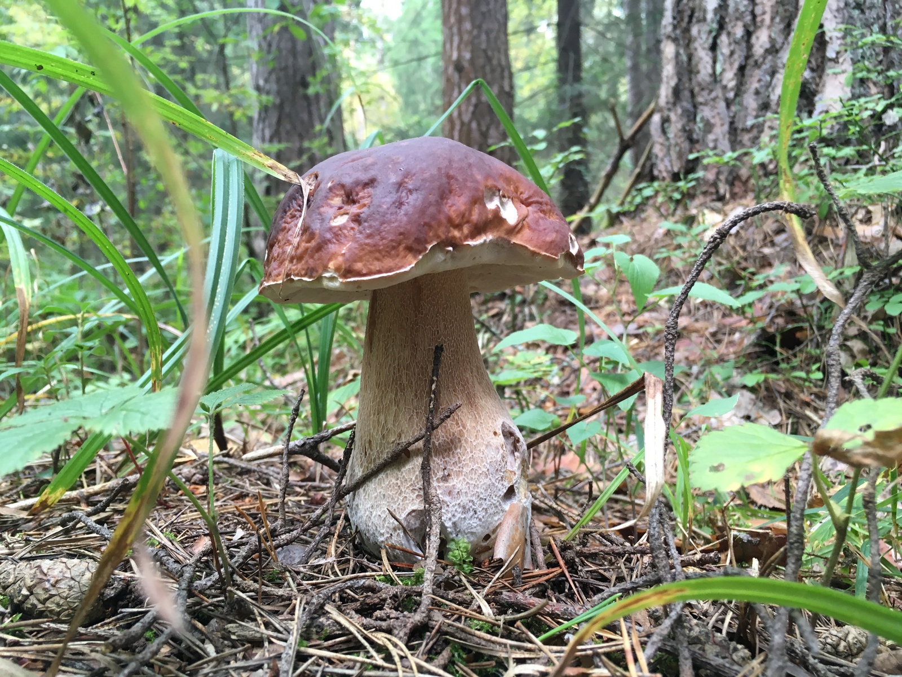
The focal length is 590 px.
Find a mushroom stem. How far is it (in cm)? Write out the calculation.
Pixel: (456, 444)
Endpoints: (408, 282), (476, 555)
Size in the image = √((476 - 408)² + (555 - 282)²) = 281 px
Real size ≈ 11.9 cm
Distance from the camera = focal length × real size / size in the image = 590 × 11.9 / 281 = 25.0 cm
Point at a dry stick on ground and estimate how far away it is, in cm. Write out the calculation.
Pixel: (428, 506)
Endpoints: (404, 642), (440, 344)
Size in the image = √((440 - 404)² + (642 - 344)²) = 300 px
Real size ≈ 11.4 cm
Distance from the camera = focal length × real size / size in the image = 590 × 11.4 / 300 = 22.4 cm
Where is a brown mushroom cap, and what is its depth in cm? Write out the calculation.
Pixel: (414, 225)
Endpoints: (270, 234), (563, 218)
Size in the image = √((563 - 270)² + (234 - 218)²) = 293 px
Real size ≈ 10.4 cm
Distance from the camera = focal length × real size / size in the image = 590 × 10.4 / 293 = 20.9 cm
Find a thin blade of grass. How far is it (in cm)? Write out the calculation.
Pixel: (224, 242)
Endpoints: (211, 354), (229, 155)
Size in the image = √((229 - 211)² + (354 - 155)²) = 200 px
Real size ≈ 7.4 cm
Distance from the camera = focal length × real size / size in the image = 590 × 7.4 / 200 = 21.8 cm
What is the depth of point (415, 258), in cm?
19.8
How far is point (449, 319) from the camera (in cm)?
25.9
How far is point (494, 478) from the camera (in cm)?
24.0
